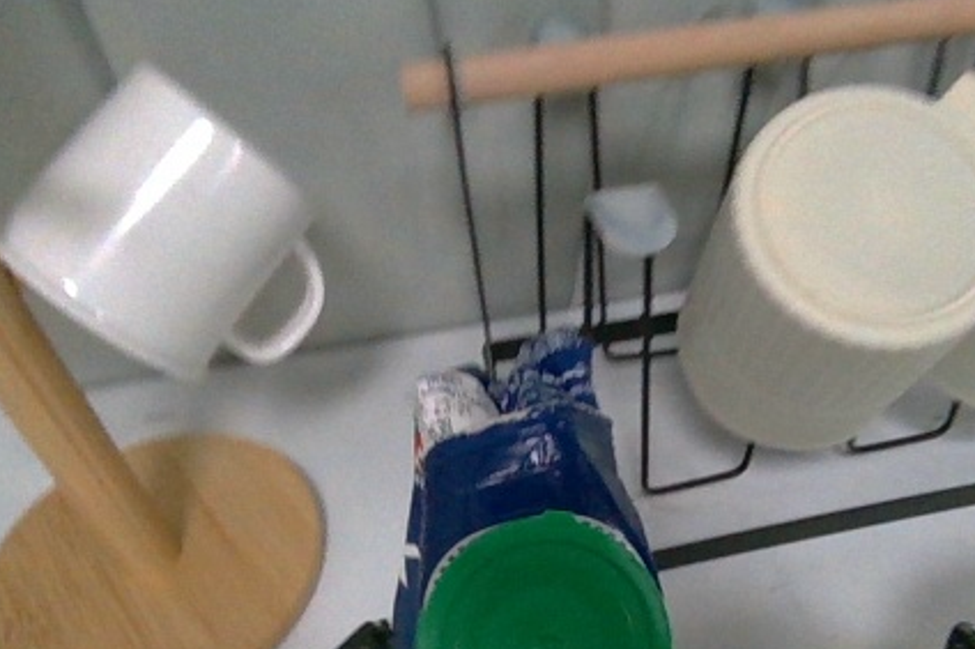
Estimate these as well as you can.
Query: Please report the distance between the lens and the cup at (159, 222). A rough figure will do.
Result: 25cm
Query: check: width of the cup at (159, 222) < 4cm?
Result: no
